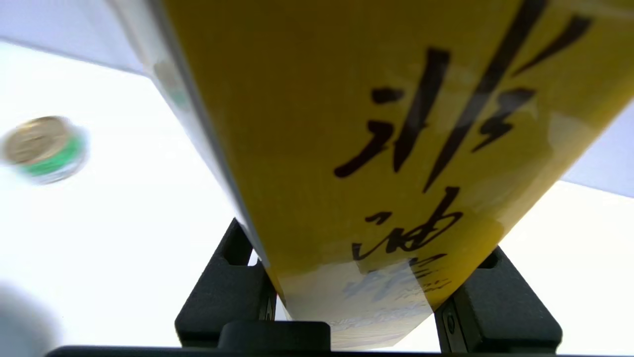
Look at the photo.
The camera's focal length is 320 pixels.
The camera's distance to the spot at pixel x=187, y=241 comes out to 30.6 centimetres.
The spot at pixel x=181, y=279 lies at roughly 28.5 centimetres from the camera.
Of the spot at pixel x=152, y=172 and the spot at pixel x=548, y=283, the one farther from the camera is the spot at pixel x=152, y=172.
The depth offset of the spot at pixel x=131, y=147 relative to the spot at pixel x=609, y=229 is 7.7 centimetres.
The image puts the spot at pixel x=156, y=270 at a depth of 29.0 centimetres.
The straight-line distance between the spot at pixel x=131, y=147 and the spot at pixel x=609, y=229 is 51.1 centimetres.
